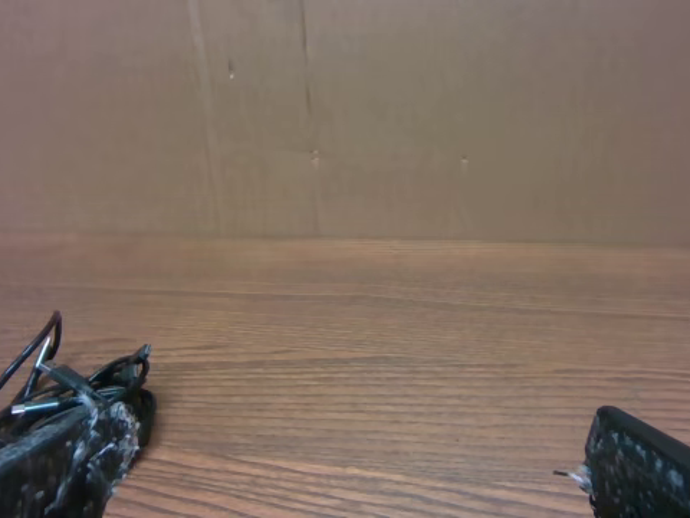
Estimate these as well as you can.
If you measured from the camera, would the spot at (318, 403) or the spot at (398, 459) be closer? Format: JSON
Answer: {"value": "spot at (398, 459)"}
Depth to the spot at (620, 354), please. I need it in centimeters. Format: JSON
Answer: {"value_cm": 38.5}
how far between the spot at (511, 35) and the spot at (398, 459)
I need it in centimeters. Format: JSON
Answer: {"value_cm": 45.4}
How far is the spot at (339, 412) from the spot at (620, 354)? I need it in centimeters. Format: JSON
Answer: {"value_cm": 24.2}
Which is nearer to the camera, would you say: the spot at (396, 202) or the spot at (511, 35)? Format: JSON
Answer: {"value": "spot at (511, 35)"}
